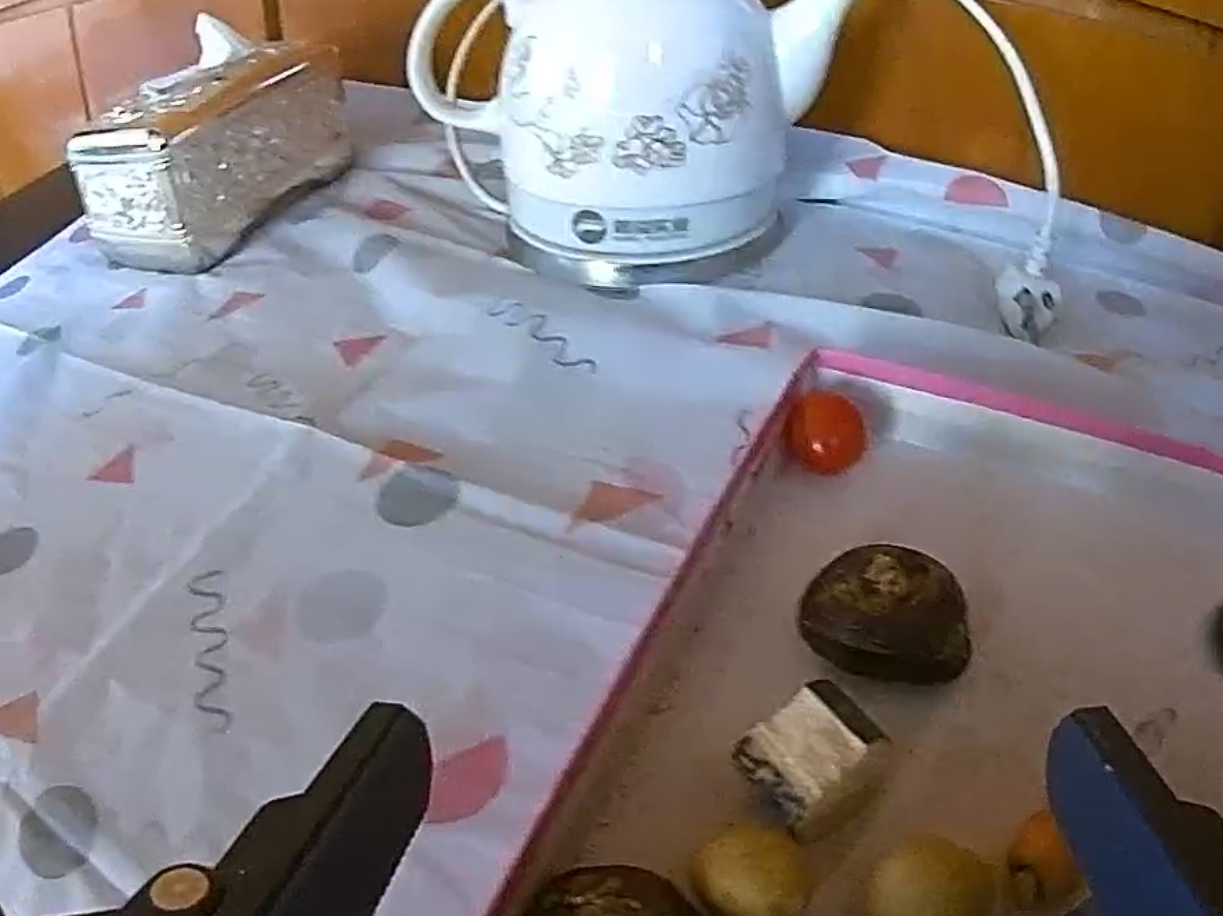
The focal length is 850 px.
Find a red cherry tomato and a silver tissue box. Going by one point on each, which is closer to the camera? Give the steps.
Red cherry tomato: pixel (824, 428), depth ≈ 29.0 cm
Silver tissue box: pixel (187, 160), depth ≈ 38.2 cm
Comparison: 29.0 < 38.2
Closer: red cherry tomato
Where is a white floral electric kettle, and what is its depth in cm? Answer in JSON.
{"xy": [640, 118], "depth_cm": 35.2}
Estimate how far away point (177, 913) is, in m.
0.06
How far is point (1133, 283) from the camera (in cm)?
44.7
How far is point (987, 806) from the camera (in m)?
0.20
